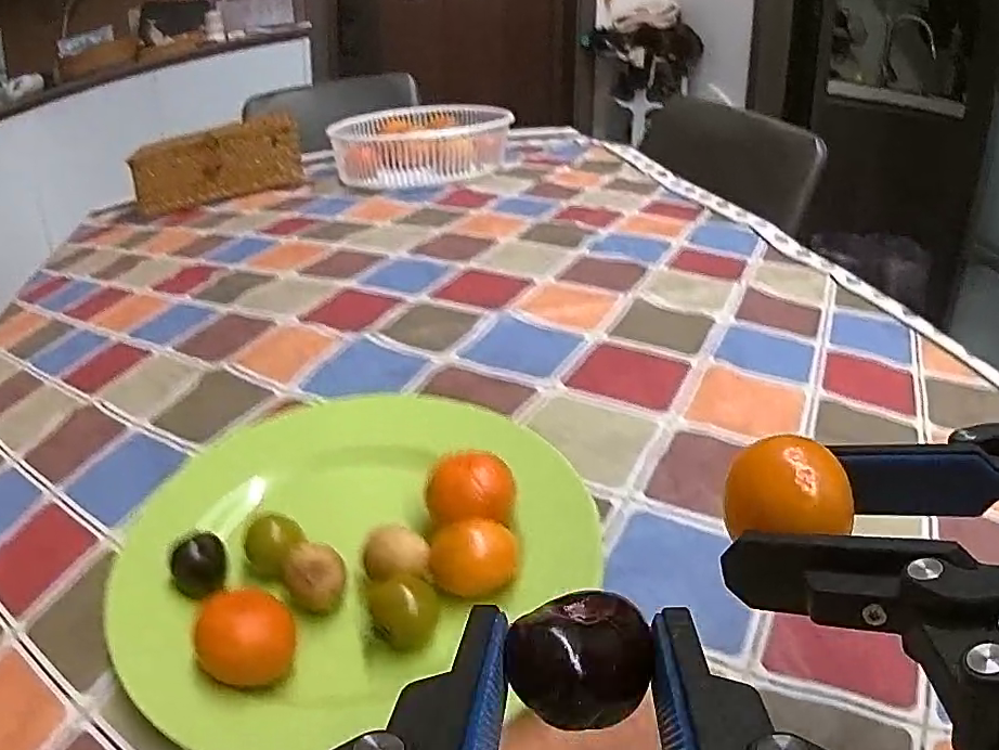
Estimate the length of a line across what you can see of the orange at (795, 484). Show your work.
Real size ~ 3.1 cm
Endpoints: (725, 487), (850, 483)
Size in pixels = sqrt((850 - 725)**2 + (487 - 483)**2) = 125 px
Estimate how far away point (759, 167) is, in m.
0.716
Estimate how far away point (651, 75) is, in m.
1.893
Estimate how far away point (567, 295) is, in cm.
51.3
